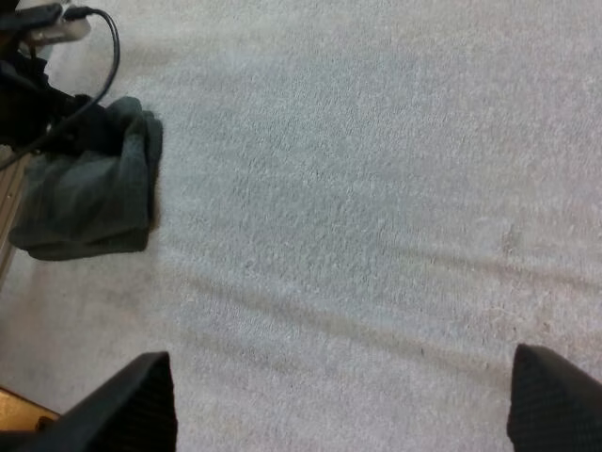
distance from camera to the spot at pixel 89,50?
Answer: It's 67.8 cm away.
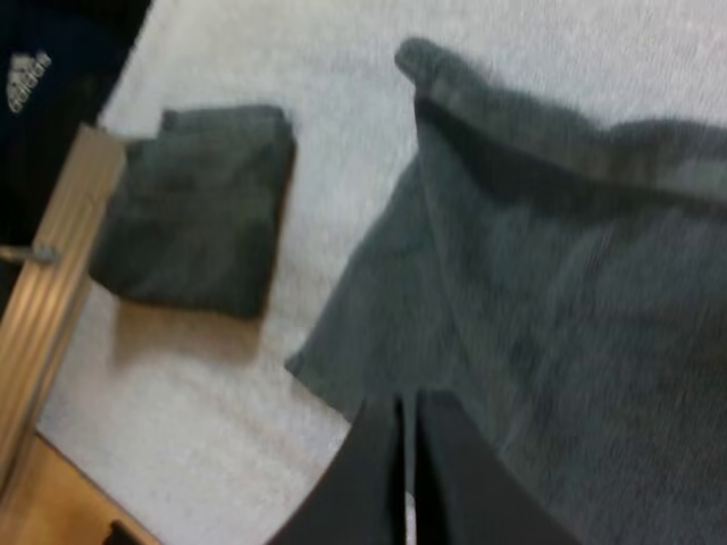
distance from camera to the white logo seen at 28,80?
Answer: It's 72.2 cm away.
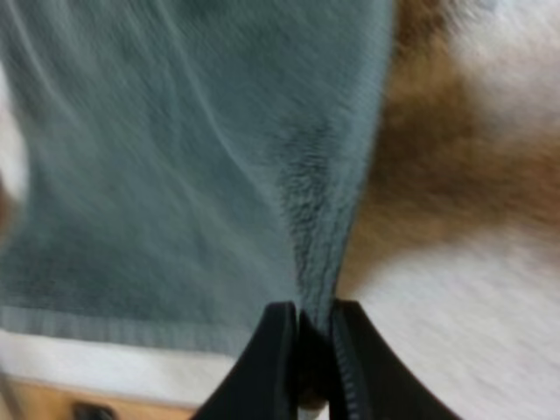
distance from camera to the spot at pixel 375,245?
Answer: It's 20.5 cm away.
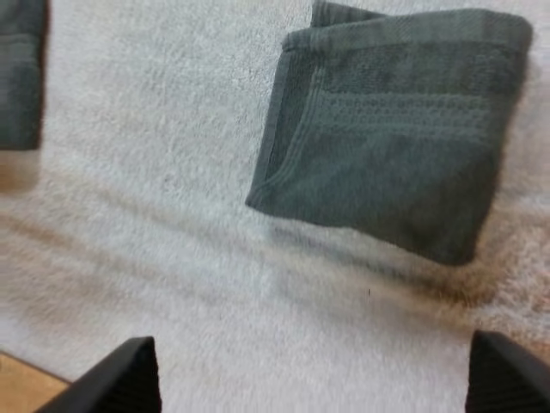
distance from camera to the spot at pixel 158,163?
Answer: It's 37.7 cm away.
